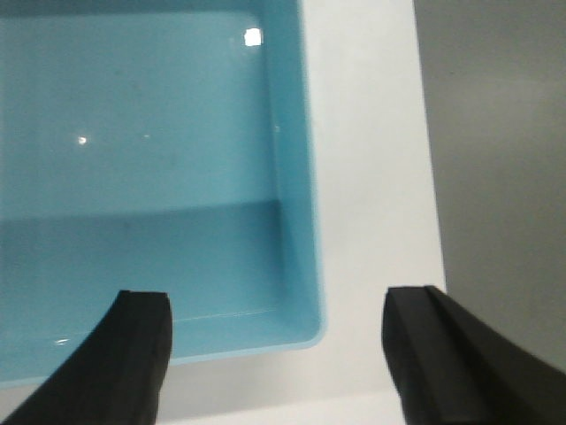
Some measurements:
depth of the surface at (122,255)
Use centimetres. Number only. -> 33.3
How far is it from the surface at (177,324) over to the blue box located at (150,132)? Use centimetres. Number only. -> 14.9
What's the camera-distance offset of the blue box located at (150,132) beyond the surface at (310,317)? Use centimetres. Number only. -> 6.3
